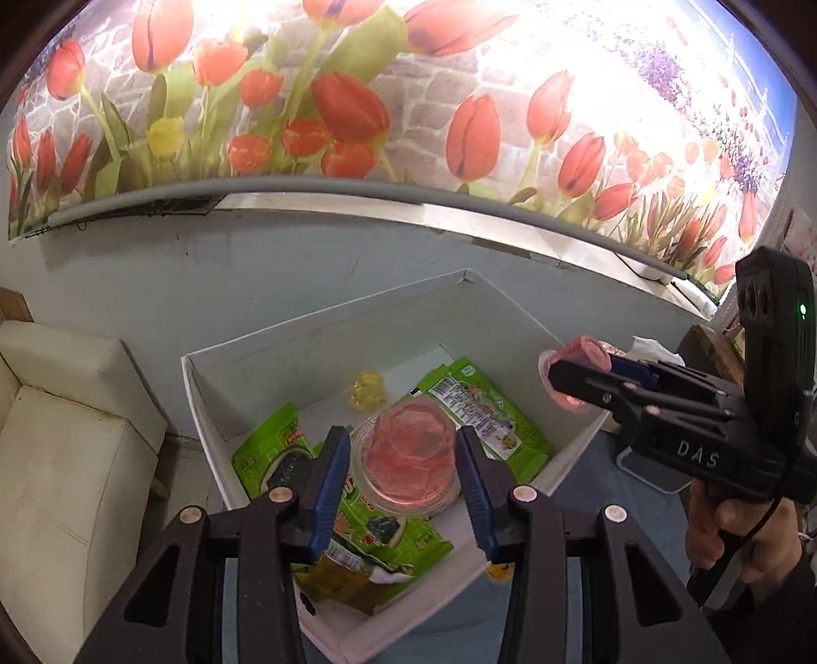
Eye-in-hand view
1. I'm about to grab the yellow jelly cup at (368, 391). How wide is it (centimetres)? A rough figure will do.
4 cm
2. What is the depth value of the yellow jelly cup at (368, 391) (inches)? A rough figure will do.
12 in
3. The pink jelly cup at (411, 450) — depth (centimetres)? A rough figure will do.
10 cm
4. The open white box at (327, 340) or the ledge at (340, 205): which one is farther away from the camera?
The ledge
